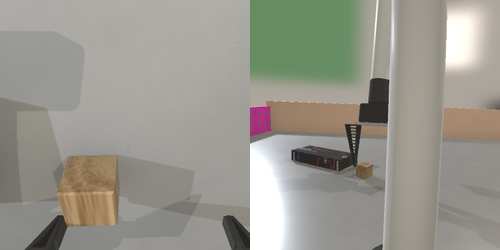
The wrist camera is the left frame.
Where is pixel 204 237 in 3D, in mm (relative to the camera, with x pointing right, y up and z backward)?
(64, -91, -189)

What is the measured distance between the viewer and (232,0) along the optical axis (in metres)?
0.09

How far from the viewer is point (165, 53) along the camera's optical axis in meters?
0.10

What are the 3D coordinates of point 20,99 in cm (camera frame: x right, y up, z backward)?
(-5.0, 1.3, -12.1)

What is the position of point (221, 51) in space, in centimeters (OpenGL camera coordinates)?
(4.3, 3.3, -10.3)

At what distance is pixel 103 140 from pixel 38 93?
4.0cm

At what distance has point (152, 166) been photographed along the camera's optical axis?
0.476 ft

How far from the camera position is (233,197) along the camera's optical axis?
16.0 centimetres

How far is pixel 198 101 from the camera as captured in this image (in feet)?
0.39

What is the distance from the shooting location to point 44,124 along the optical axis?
129 millimetres

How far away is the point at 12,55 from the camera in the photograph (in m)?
0.11

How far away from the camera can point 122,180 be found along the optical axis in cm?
15.3

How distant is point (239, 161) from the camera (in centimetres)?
14.1
